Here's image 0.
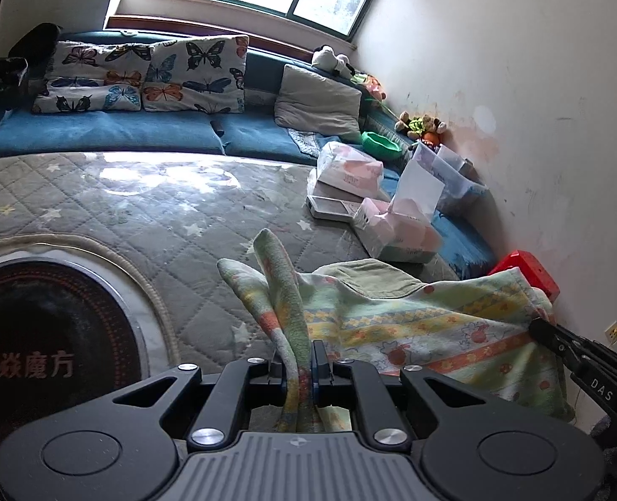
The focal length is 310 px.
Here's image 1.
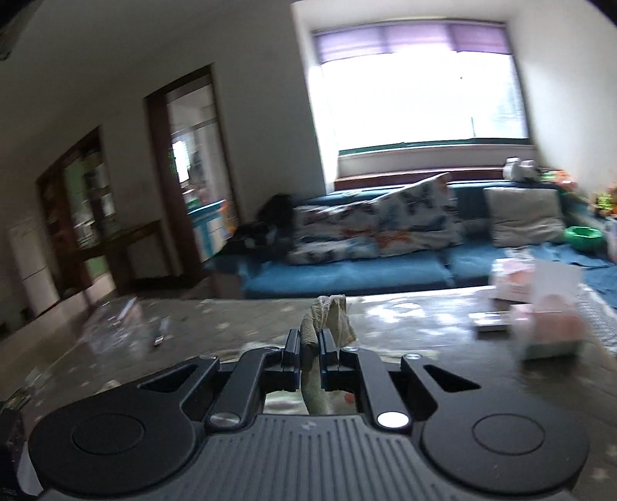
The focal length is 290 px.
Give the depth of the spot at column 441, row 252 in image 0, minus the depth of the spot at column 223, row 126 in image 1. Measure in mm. -858 mm
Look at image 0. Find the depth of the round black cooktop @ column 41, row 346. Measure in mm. 178 mm
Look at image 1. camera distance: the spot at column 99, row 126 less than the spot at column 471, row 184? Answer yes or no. No
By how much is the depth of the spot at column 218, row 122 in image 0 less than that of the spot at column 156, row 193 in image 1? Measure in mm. 1053 mm
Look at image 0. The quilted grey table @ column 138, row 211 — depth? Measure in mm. 332 mm
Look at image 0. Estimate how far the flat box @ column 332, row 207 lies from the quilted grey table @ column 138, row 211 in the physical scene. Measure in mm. 284 mm
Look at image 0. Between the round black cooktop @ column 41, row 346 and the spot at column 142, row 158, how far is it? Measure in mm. 327 mm
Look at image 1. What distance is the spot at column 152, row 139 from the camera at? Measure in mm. 2304 mm
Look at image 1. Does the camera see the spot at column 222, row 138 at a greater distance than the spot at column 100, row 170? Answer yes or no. No
